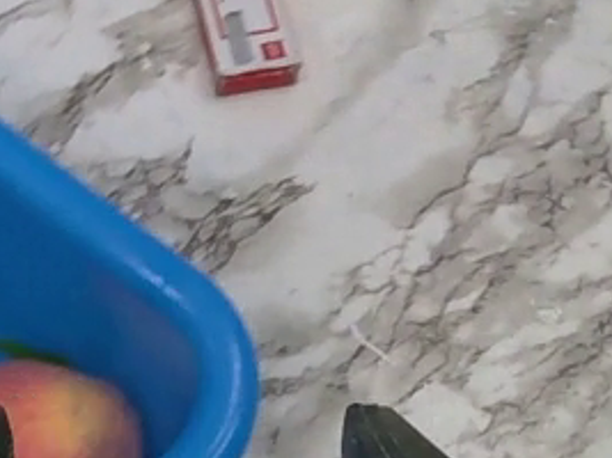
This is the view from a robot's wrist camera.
Q1. Estimate how far from the lens point (58,147) is. (Unit: cm) Just the number.
A1. 43.7

Q2. How far is point (422,104) from where the picture was taken? (Unit: cm) Just the number.
A2. 47.0

Q3. In three-dimensional space, how far apart are point (422,104) and point (246,225)? (Unit: cm) Just the number.
A3. 10.4

Q4. From the camera's point of view, how much farther is point (592,21) than point (246,225)? (Unit: cm) Just the number.
A4. 7.0

